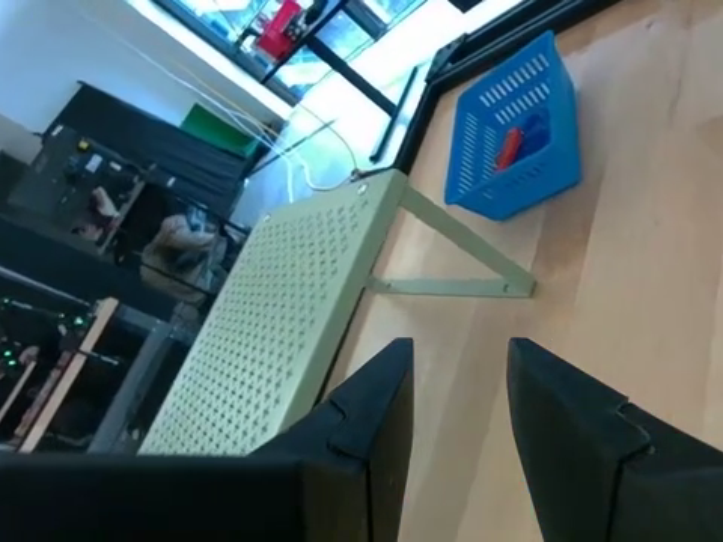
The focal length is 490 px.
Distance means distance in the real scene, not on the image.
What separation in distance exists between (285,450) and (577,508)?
0.043 m

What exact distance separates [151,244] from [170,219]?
206 mm

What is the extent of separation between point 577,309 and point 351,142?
10.384 feet

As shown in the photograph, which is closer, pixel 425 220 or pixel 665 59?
pixel 425 220

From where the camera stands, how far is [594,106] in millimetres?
418

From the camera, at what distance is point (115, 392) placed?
9.163ft

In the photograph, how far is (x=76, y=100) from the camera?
3864 mm

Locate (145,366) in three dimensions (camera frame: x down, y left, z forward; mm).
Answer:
(539, 1204, 2872)

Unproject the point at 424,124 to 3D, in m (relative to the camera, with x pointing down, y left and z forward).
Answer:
(-0.202, -0.087, 0.667)

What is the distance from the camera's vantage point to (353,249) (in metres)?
0.298

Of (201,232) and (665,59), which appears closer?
(665,59)

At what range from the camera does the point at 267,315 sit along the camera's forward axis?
357 millimetres

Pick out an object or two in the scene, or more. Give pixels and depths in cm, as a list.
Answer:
- pale green stand (289, 347): 30.4 cm

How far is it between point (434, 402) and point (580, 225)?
0.187m

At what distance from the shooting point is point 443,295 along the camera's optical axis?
46.4 centimetres

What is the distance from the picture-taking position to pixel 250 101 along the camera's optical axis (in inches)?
171.11

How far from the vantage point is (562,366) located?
3.35 inches

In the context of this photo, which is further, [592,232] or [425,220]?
[592,232]
